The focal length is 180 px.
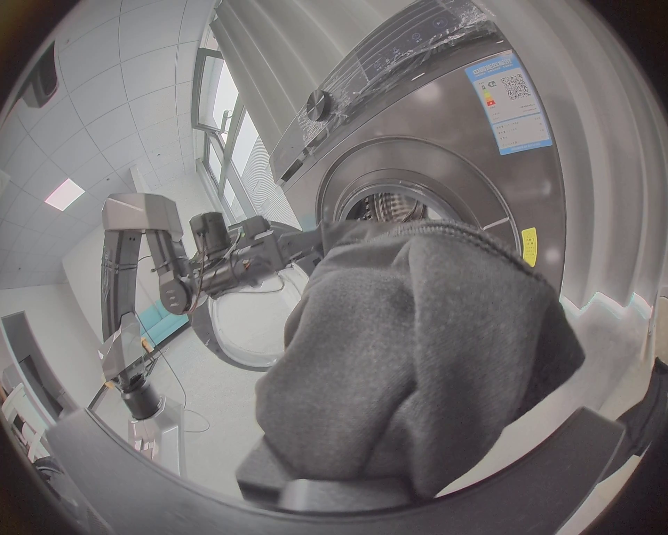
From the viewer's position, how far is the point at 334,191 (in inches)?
14.97

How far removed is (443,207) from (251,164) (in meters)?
2.450

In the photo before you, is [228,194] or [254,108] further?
[228,194]

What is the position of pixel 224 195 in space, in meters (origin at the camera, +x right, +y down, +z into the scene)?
(-2.177, -1.436, 3.108)

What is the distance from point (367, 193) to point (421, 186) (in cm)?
10.2

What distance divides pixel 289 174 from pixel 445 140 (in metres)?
0.379

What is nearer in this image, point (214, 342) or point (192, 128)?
point (214, 342)

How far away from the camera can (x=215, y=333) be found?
430 mm

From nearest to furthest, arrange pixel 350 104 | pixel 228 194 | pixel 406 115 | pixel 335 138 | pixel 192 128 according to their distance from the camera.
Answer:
1. pixel 406 115
2. pixel 350 104
3. pixel 335 138
4. pixel 192 128
5. pixel 228 194

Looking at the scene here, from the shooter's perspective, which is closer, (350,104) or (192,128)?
(350,104)

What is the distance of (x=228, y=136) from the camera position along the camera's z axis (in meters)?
1.815

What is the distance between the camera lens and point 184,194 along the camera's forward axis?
2859 millimetres

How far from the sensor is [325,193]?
0.401 metres

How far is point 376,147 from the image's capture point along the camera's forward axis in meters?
0.252

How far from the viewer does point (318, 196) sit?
415 mm

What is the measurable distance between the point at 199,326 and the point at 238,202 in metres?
2.731

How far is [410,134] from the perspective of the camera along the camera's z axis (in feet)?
0.668

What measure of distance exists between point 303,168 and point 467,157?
1.122 ft

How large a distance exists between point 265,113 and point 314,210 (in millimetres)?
974

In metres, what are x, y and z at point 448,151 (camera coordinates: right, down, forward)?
(0.146, -0.149, 0.183)

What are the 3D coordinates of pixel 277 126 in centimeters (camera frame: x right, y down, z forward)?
(-34.2, -84.0, 88.5)

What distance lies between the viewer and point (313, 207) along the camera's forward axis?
0.455 meters

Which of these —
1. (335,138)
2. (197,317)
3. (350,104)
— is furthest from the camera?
(197,317)
